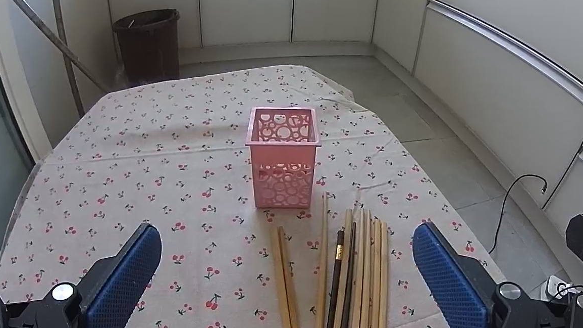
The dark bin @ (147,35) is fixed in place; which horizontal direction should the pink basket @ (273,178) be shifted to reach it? left
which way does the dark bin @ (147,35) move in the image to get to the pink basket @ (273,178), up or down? down
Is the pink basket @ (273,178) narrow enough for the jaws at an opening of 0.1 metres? yes
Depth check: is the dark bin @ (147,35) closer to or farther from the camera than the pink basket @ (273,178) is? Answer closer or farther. farther
